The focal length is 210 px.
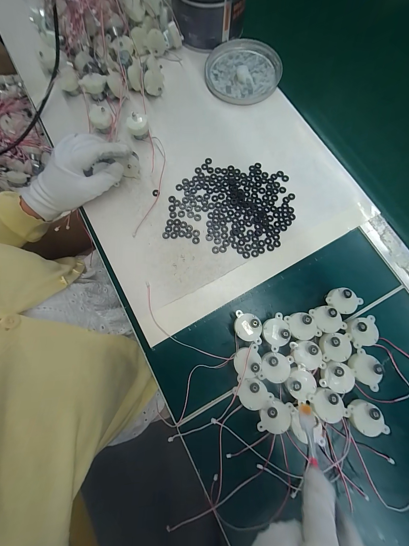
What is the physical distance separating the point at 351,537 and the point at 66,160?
0.441 metres

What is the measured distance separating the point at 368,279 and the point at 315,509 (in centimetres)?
25.6

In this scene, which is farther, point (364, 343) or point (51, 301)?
point (364, 343)

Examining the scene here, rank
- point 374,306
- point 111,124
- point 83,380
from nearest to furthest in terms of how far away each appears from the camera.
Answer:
point 83,380, point 374,306, point 111,124

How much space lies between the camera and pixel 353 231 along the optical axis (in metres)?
0.308

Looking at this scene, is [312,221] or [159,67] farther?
[159,67]

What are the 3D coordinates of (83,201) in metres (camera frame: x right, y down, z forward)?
(-0.171, -0.102, 0.295)

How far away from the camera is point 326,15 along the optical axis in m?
0.612

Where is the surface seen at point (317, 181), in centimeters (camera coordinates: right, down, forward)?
(17.4, -14.1, 32.4)

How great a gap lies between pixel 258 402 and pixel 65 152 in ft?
1.259

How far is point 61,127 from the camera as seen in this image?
0.363 metres

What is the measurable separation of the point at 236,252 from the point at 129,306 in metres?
0.165

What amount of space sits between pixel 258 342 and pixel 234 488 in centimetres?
15.9

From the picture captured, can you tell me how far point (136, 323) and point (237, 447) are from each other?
19.0cm

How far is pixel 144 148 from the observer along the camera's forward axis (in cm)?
33.5

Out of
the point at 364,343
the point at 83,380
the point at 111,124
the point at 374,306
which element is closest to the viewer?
the point at 83,380

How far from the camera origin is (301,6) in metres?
0.604

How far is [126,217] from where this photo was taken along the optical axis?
314 mm

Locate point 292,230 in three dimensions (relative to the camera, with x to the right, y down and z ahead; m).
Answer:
(0.128, -0.062, 0.309)

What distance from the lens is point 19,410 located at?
6.51 inches

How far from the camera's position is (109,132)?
337 mm

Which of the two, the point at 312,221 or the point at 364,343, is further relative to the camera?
the point at 312,221

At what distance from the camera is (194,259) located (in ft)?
0.988
